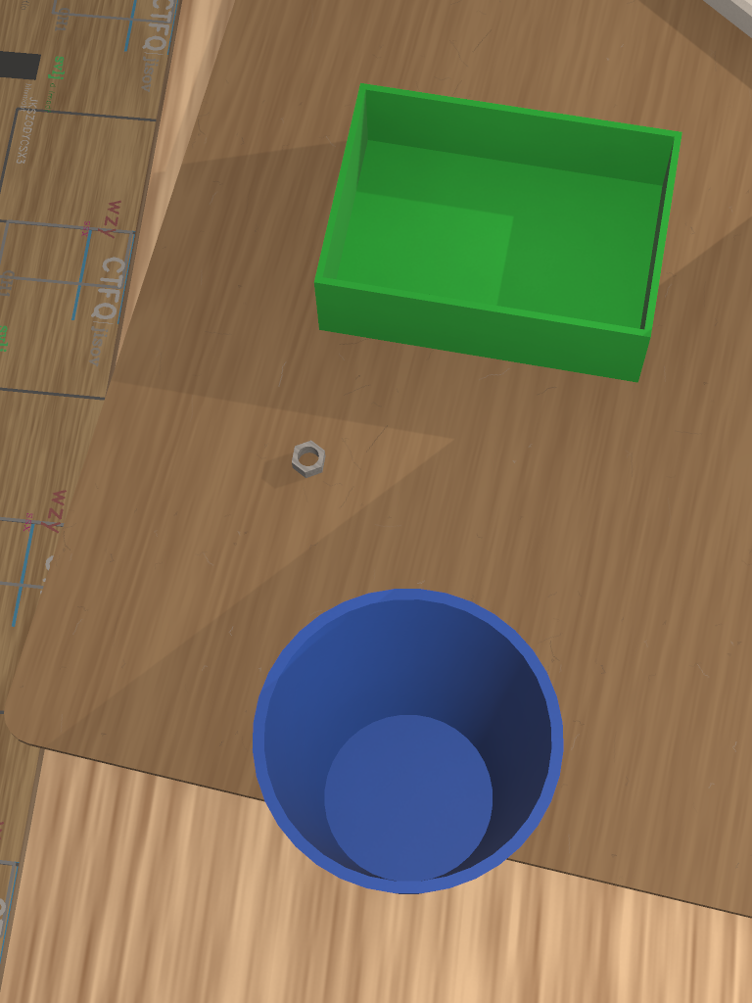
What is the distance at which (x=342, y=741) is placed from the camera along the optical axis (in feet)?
1.707

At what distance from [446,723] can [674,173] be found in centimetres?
18.8

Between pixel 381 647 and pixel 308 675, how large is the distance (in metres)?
0.024

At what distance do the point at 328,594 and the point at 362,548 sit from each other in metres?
0.018

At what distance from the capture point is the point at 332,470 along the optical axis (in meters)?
0.559

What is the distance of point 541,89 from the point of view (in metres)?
0.609

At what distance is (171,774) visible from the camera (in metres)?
0.525

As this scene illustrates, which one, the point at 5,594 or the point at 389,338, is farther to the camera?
the point at 5,594

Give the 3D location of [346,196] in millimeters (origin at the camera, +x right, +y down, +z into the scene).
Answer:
(-10, -98, 570)

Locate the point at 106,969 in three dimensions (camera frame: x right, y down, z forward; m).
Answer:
(-0.077, 0.134, 0.507)

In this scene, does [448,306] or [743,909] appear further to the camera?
[448,306]

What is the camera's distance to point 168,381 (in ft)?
1.875

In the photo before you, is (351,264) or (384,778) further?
(351,264)

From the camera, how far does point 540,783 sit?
449mm

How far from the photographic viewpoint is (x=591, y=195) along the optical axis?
0.590m

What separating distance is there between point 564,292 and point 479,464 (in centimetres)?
6.6

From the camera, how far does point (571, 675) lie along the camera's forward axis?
53.3 centimetres
